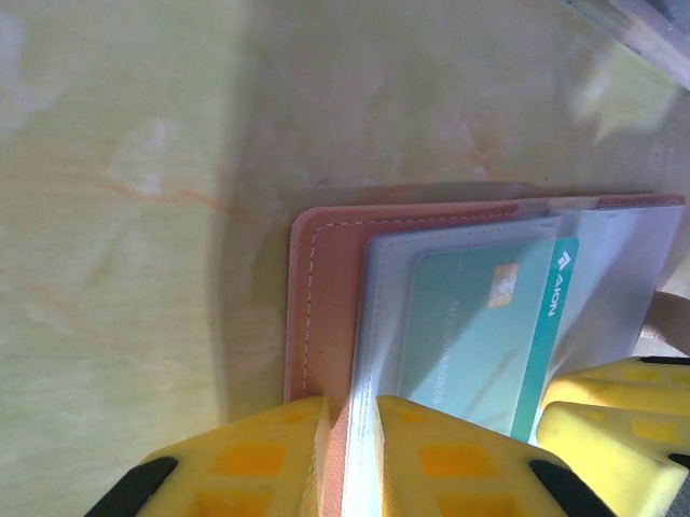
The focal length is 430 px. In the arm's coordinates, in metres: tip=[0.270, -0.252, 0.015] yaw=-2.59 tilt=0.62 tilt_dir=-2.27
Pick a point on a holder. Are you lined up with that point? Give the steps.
Holder: pixel (323, 302)
Going straight down, the gripper lands at: (349, 390)
Offset right in the image ≈ -0.006 m
Offset up in the image ≈ 0.024 m
Image right, in the arm's axes = (cos(yaw), sin(yaw)) = (cos(-2.59), sin(-2.59)) = (-0.852, -0.524)
Image up, in the arm's axes = (-sin(yaw), cos(yaw)) = (0.524, -0.852)
Move = offset right * image right + offset up * image up = -0.006 * (-0.852, -0.524) + 0.024 * (0.524, -0.852) = (0.018, -0.017) m
New position = tip + move = (0.270, -0.252) + (0.018, -0.017) = (0.288, -0.269) m
Distance to move = sqrt(0.018^2 + (-0.017)^2) = 0.025 m
Lined up (within 0.02 m)? 0.025 >= 0.02, so no
